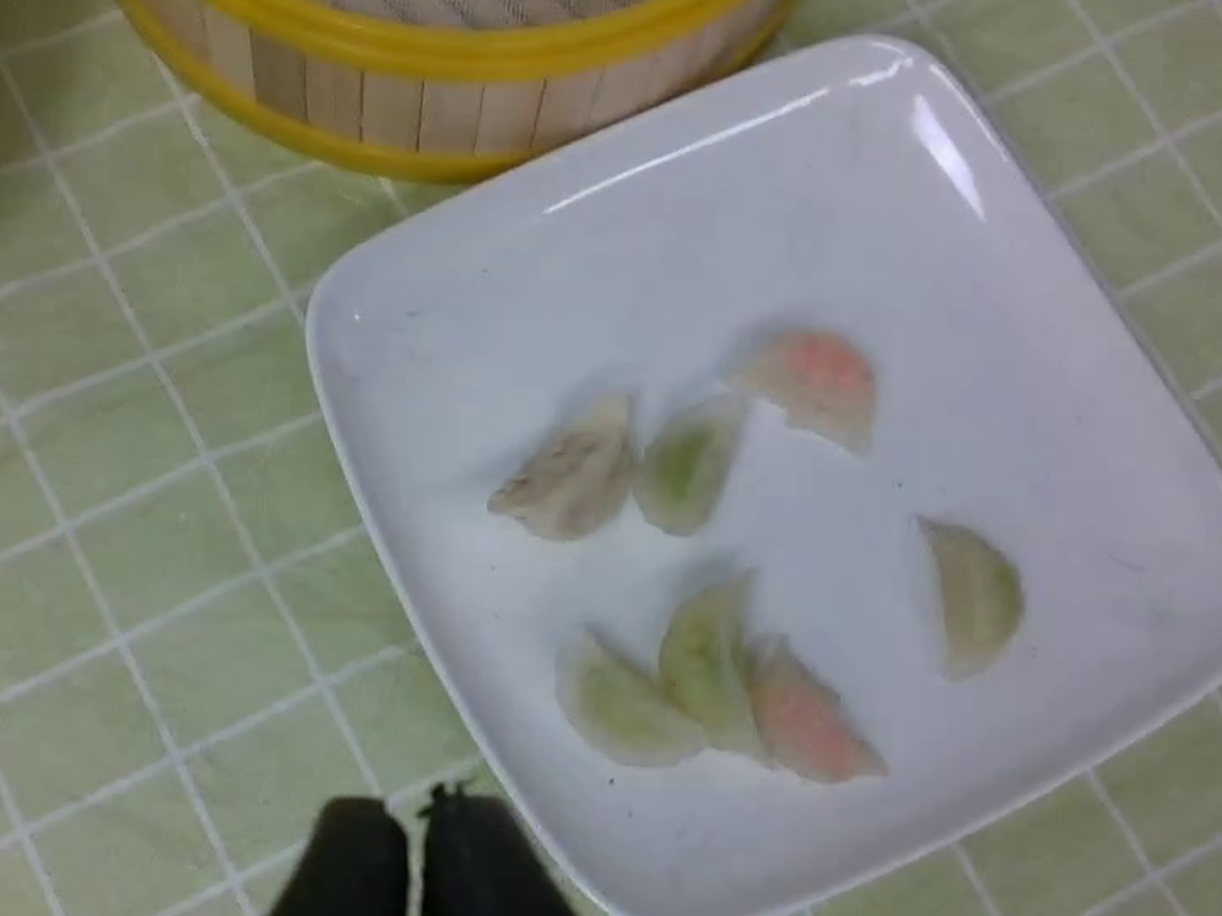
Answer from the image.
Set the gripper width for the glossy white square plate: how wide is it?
23.8 cm
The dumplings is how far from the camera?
44.4 cm
